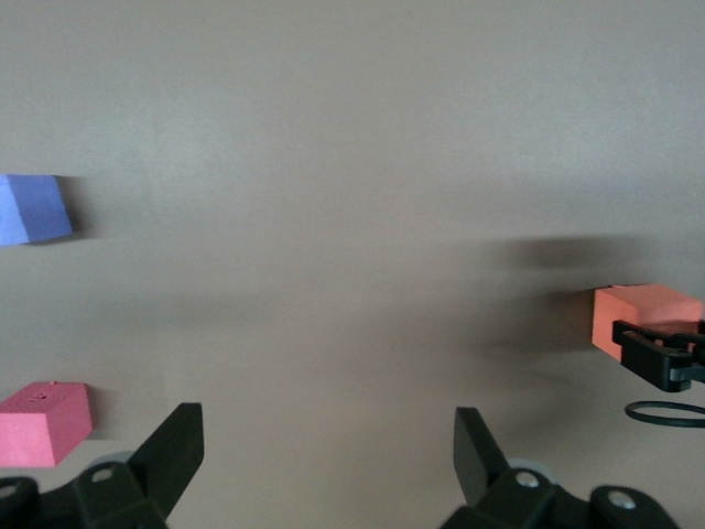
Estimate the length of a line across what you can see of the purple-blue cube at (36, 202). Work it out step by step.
Physical span ≈ 6.4 cm
Edges: (36, 175), (36, 243)
Apparent span = 243 - 175 = 68 px
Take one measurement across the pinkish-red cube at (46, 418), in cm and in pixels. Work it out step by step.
Physical span ≈ 8.5 cm
Edges: (46, 382), (46, 466)
Apparent span = 466 - 382 = 84 px
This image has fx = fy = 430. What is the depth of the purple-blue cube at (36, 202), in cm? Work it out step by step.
Distance from the camera = focal length × physical span / apparent span = 430 × 6.4 / 68 = 40.5 cm
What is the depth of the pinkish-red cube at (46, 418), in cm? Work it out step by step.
Distance from the camera = focal length × physical span / apparent span = 430 × 8.5 / 84 = 43.5 cm
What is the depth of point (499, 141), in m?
0.40
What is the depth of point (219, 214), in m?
0.42
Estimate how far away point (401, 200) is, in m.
0.41
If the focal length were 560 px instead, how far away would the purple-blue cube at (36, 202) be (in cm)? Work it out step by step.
Distance from the camera = focal length × physical span / apparent span = 560 × 6.4 / 68 = 52.7 cm
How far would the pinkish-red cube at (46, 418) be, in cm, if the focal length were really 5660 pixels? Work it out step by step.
Distance from the camera = focal length × physical span / apparent span = 5660 × 8.5 / 84 = 572.7 cm
